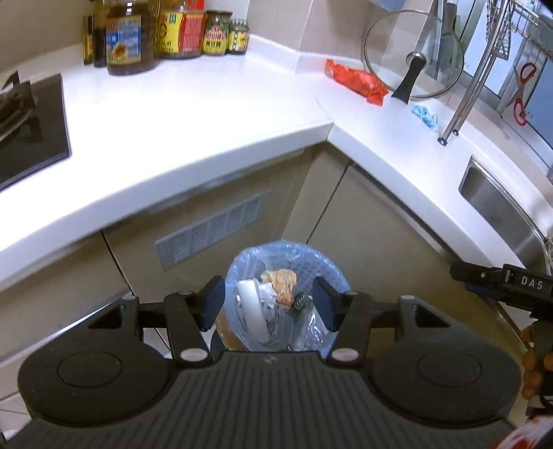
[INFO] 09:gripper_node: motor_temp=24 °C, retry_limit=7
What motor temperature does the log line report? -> 24 °C
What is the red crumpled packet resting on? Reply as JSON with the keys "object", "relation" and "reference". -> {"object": "red crumpled packet", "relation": "on", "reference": "white countertop"}
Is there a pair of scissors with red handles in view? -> Yes, a pair of red-handled scissors is hanging at the upper right.
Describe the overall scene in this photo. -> This is a kitchen seen from above, with a white countertop that turns a corner over greyish-beige cabinets. Jars, a red packet and a sink are along the counter, and an open bin with some rubbish in it stands on the floor. Black gripper parts fill the bottom of the view.
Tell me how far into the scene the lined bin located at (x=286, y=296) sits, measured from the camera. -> Roughly 0.467 m.
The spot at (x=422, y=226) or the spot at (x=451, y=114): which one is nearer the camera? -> Should be the spot at (x=422, y=226).
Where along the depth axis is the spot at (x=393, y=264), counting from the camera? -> 0.440 m or so.
